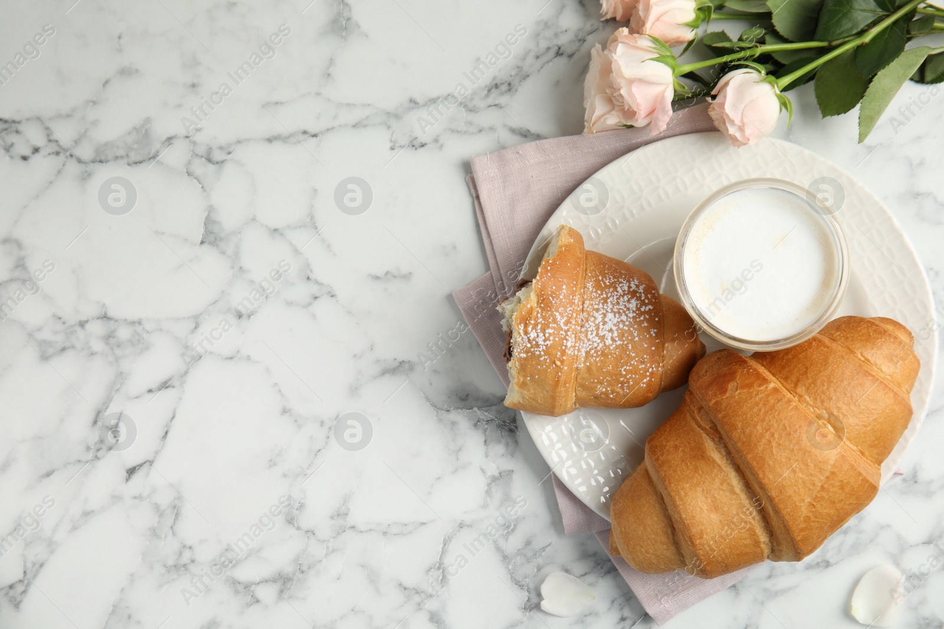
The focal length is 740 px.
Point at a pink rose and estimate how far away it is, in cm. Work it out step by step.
Location: (628, 85)
Opposite edges: (619, 125), (638, 35)
Size in the image = √((638 − 619)² + (125 − 35)²) = 92 px
True size ≈ 4.3 cm
Depth = focal length × true size ÷ size in the image = 740 × 4.3 ÷ 92 = 34.6 cm
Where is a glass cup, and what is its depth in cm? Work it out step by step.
Location: (815, 314)
Opposite edges: (682, 303), (845, 237)
Size in the image = √((845 − 682)² + (303 − 237)²) = 176 px
True size ≈ 7.6 cm
Depth = focal length × true size ÷ size in the image = 740 × 7.6 ÷ 176 = 32.0 cm
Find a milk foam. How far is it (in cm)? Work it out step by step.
Location: (760, 264)
Opposite edges: (688, 234), (832, 294)
Size in the image = √((832 − 688)² + (294 − 234)²) = 156 px
True size ≈ 6.8 cm
Depth = focal length × true size ÷ size in the image = 740 × 6.8 ÷ 156 = 32.3 cm
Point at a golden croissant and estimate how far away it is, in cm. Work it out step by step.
Location: (769, 453)
Opposite edges: (624, 557), (910, 345)
Size in the image = √((910 − 624)² + (557 − 345)²) = 356 px
True size ≈ 15.5 cm
Depth = focal length × true size ÷ size in the image = 740 × 15.5 ÷ 356 = 32.2 cm
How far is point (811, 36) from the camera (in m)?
0.378
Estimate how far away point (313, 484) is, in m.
0.418
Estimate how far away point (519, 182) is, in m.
0.395
